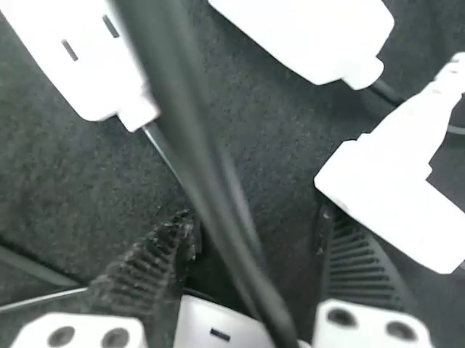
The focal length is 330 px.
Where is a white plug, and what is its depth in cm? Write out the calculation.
Position in the image: (76, 40)
Edge pixels: (49, 78), (123, 27)
Size in pixels = √((123 - 49)² + (78 - 27)²) = 90 px
Real size ≈ 2.3 cm
Distance from the camera = focal length · real size / size in pixels = 330 · 2.3 / 90 = 8.4 cm
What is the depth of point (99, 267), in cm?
11.1
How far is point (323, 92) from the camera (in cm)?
11.6
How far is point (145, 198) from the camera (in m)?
0.109
